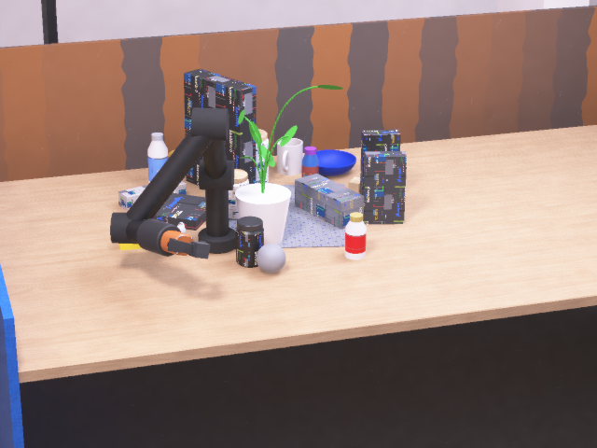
Query: Guess how far the bottle at <355, 237> is from the lens. (in feet)
Result: 10.5 feet.
Query: In three-dimensional space, how far apart are the mug at <289, 158> and the ball at <270, 258> (feet)?
Result: 2.1 feet.
Query: the camera and the mug at <289, 158> more than 5.9 feet apart? Answer yes or no.
Result: Yes.
Query: At what distance from the camera does the surface at <226, 217> appear (feet)?
Result: 10.6 feet.
Query: Find the depth of the ball at <270, 258>. (in feet)
Result: 10.2 feet.
Query: the surface at <404, 43> or the surface at <186, 226> nearer to camera
Result: The surface at <186, 226>.
